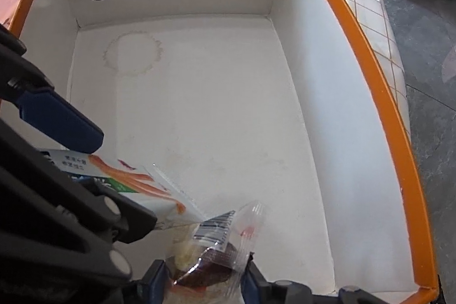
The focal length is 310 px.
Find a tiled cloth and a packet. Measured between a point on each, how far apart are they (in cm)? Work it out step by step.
Tiled cloth: at (365, 2), depth ≈ 33.7 cm
Packet: at (210, 253), depth ≈ 12.8 cm
Difference across the image ≈ 38.1 cm
Depth difference = 33.7 − 12.8 = 20.9 cm
Distance = √(difference across the image² + depth difference²) = √(38.1² + 20.9²) = 43.5 cm
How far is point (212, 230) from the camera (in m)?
0.137
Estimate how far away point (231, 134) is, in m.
0.253
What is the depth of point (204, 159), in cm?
24.4
